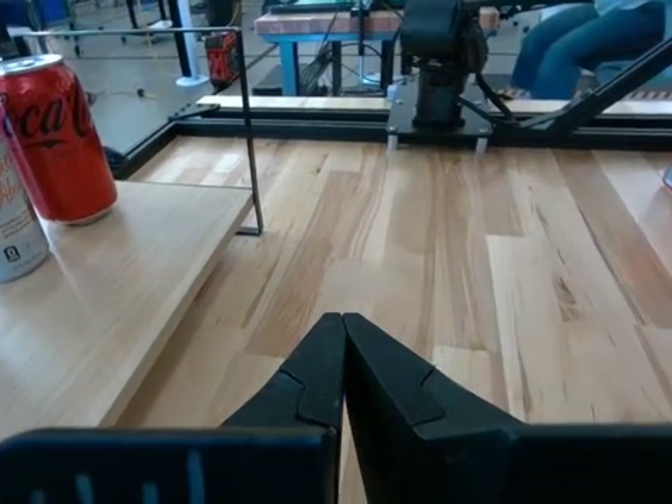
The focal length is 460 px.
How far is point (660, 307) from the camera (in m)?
0.321
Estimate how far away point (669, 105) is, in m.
0.607
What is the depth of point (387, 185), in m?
0.497
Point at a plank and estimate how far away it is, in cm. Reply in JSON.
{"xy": [70, 328], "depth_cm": 27.7}
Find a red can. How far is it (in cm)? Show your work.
Position in the image: (34, 88)
Opposite edges: (20, 59), (89, 221)
Apparent size = √((89 − 20)² + (221 − 59)²) = 176 px
True size ≈ 12.6 cm
Distance from the camera = focal length × true size ÷ apparent size = 460 × 12.6 ÷ 176 = 32.9 cm
